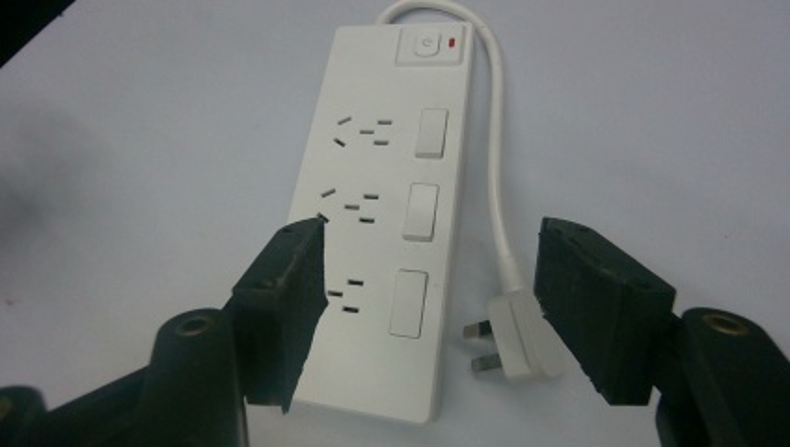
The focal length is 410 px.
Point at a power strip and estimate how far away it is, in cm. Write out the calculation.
Pixel: (382, 162)
Edge pixels: (292, 206), (455, 224)
Apparent span = sqrt((455 - 292)**2 + (224 - 206)**2) = 164 px
Real span ~ 8.6 cm
Depth = focal length * real span / apparent span = 410 * 8.6 / 164 = 21.5 cm
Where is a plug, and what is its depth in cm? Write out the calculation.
Pixel: (530, 358)
Edge pixels: (502, 296), (523, 379)
Apparent span = sqrt((523 - 502)**2 + (379 - 296)**2) = 86 px
Real span ~ 3.2 cm
Depth = focal length * real span / apparent span = 410 * 3.2 / 86 = 15.3 cm
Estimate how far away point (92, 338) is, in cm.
24.0
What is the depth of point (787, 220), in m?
0.182
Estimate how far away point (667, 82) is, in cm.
21.7
